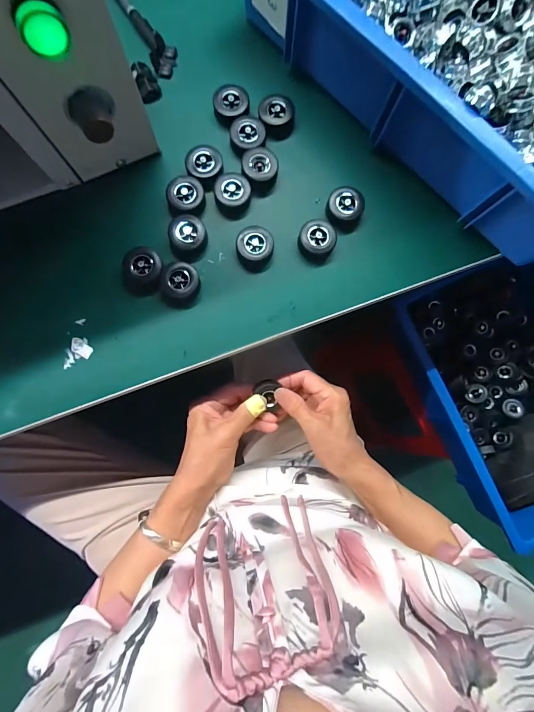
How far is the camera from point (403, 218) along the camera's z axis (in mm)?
382

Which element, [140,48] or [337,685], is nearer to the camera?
[337,685]

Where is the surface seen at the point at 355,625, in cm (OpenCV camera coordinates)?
(5.8, 17.7, 21.9)

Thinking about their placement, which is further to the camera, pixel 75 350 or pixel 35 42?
pixel 75 350

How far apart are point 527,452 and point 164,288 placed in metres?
0.625

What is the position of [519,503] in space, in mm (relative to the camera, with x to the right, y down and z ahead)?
(405, 237, 535)

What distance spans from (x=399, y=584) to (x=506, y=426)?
1.608ft

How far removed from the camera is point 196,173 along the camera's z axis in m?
0.341

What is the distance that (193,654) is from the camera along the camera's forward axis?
0.215 meters

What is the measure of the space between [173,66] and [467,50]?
28.8cm

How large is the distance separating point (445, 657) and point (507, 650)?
44 mm

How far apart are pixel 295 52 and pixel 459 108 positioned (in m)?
0.178

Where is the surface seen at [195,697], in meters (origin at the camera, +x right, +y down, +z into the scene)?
(-0.041, 0.196, 0.191)

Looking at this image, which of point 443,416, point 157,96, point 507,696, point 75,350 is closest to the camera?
point 507,696

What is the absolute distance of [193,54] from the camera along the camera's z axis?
36.8cm

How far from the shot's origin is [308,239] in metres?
0.336

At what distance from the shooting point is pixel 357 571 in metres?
0.259

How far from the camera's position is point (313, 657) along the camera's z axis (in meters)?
0.196

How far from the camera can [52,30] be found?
0.205m

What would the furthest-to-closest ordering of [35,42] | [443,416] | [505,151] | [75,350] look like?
[443,416] > [75,350] > [505,151] > [35,42]

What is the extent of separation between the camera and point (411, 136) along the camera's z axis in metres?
0.316

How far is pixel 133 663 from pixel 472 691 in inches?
8.21
